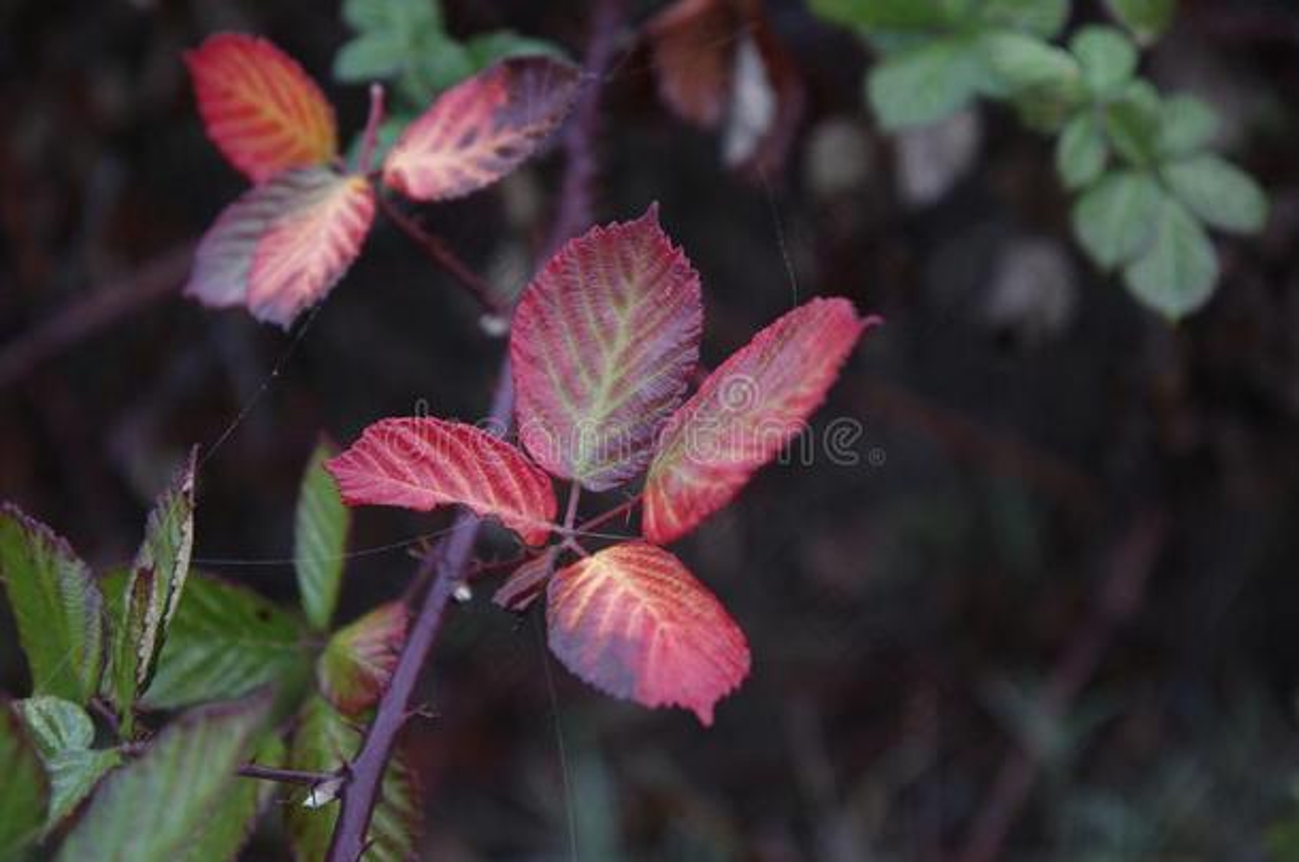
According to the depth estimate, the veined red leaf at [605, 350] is 40 centimeters from the camera.
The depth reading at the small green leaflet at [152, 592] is 38 centimeters.
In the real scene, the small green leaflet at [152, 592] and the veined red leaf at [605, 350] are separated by 9 centimeters, point to point.
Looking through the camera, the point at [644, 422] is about 40 centimeters away.
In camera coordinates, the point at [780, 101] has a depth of 57 centimeters.
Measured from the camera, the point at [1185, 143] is 55 centimeters away.
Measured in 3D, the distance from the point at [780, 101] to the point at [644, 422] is 19 centimeters.
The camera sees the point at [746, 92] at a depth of 56 centimeters.
